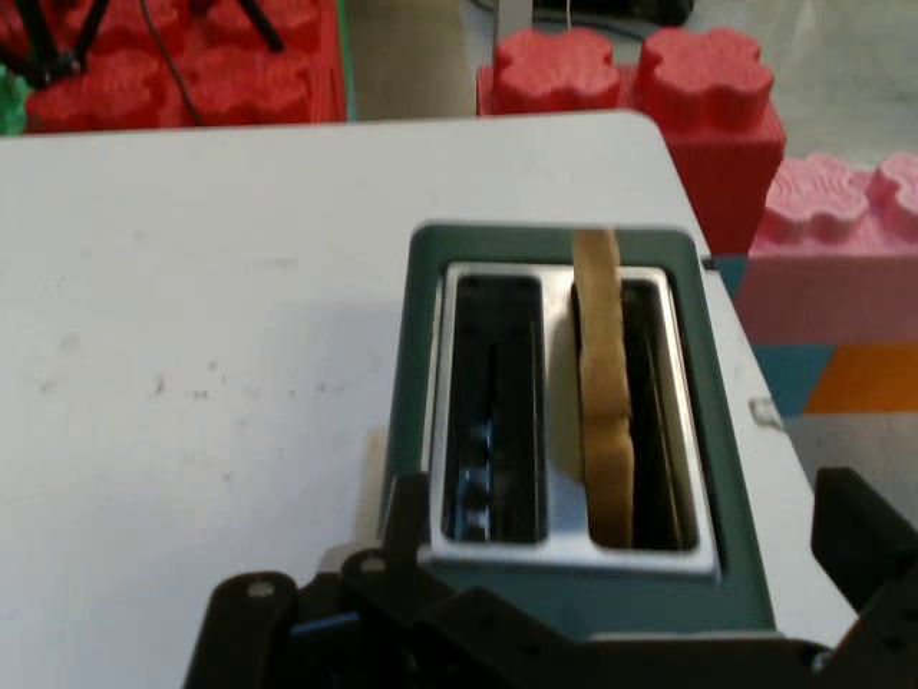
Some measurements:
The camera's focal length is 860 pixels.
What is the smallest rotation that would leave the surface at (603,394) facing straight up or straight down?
69 deg
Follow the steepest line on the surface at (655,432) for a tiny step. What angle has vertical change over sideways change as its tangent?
82 deg
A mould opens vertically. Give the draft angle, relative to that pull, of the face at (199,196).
90 deg
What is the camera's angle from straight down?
42 deg
